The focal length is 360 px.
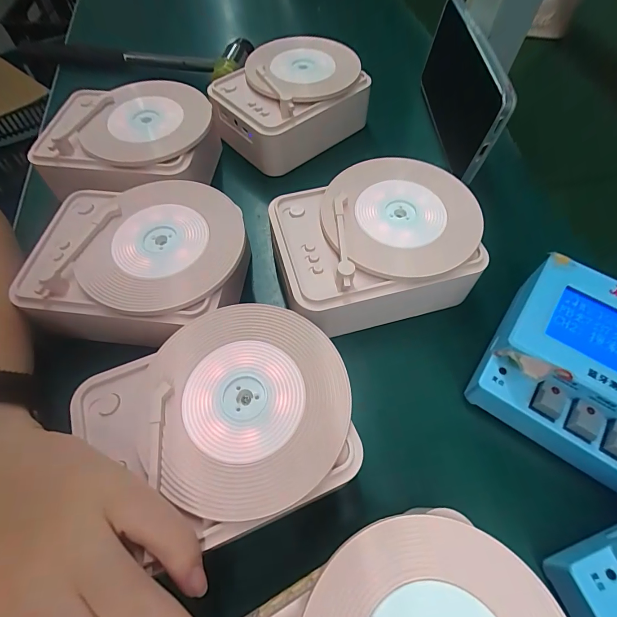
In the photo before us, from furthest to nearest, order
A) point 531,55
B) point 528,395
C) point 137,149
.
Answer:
1. point 531,55
2. point 137,149
3. point 528,395

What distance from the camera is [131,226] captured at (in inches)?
8.80

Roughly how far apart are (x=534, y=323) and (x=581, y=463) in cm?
7.6

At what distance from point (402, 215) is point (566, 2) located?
1.491ft

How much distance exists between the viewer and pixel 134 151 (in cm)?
26.4

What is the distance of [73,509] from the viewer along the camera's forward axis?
13.2cm

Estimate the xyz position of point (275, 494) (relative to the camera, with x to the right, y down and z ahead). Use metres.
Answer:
(-0.014, 0.078, 0.152)

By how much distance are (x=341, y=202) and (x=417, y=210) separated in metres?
0.051

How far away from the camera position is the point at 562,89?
0.540 meters

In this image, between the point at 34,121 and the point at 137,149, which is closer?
the point at 137,149

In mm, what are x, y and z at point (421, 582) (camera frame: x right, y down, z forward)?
(43, 105, 138)

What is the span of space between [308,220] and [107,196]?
0.142m

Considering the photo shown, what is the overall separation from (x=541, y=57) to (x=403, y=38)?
25.1 centimetres

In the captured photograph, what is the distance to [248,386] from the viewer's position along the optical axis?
177 millimetres

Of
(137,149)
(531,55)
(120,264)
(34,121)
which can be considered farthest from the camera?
(34,121)

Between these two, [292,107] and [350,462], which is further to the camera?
[292,107]

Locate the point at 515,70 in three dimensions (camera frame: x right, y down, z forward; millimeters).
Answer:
(293, -337, 508)

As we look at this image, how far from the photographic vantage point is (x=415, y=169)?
252mm

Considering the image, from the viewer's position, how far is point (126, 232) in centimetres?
22.1

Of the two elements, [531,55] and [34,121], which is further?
[34,121]

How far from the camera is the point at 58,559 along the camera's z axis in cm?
12.3

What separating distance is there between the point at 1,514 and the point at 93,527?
34 millimetres

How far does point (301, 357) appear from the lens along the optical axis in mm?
184
